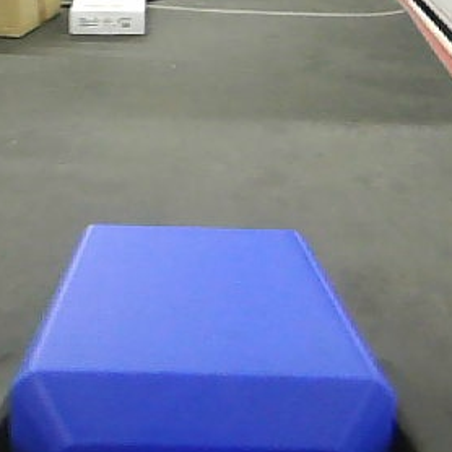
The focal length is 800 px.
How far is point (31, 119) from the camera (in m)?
1.067
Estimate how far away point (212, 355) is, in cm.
10.1
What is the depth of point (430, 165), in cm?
94.6
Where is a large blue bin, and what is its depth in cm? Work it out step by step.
Location: (199, 387)
Opposite edges: (12, 429), (392, 429)
Span in pixels = 392 - 12 = 380 px
Real span: about 4.6 cm
Distance from the camera = focal length * real span / span in pixels = 800 * 4.6 / 380 = 9.7 cm
